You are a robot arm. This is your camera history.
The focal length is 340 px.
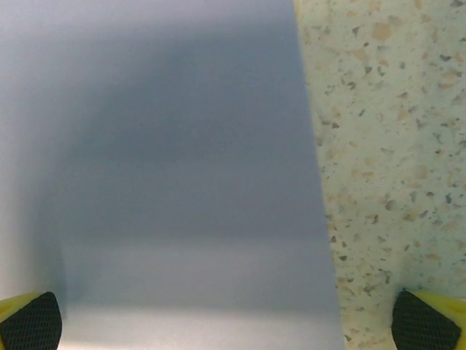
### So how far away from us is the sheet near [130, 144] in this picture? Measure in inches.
3.5 in

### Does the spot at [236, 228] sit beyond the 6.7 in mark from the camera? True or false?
False

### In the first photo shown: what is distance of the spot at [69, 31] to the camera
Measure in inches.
3.3 in

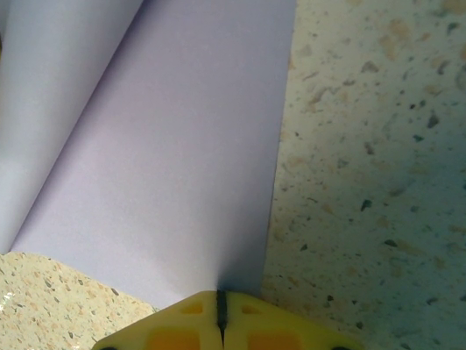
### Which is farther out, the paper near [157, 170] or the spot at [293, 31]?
The paper near [157, 170]

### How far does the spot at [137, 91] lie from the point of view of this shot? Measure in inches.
3.2 in

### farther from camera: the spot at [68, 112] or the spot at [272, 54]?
The spot at [68, 112]

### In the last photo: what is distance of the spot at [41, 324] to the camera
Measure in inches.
5.8 in

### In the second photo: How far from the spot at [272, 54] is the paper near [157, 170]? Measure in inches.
1.6 in

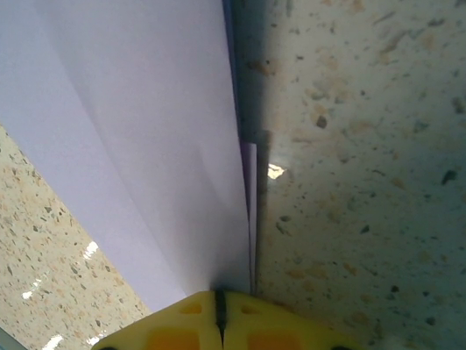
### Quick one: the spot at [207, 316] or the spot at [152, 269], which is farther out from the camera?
The spot at [152, 269]

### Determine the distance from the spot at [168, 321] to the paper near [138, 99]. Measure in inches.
2.0 in

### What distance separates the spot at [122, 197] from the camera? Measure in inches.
3.8 in

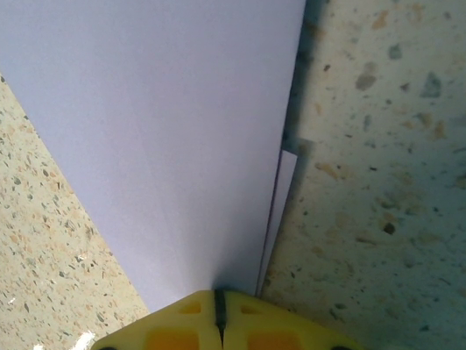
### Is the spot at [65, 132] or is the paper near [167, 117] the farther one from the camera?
The spot at [65, 132]

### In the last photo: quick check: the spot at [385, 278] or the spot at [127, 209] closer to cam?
The spot at [385, 278]

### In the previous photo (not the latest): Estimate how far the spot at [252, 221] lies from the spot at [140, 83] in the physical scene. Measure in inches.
1.6 in

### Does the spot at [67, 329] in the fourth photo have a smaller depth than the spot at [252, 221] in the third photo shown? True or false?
False

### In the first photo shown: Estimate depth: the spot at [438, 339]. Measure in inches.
3.0 in

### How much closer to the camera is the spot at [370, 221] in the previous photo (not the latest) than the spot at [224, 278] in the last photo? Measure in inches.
0.8 in

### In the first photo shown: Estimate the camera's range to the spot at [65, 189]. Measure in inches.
3.6 in

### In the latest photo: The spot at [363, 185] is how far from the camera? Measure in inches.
2.5 in

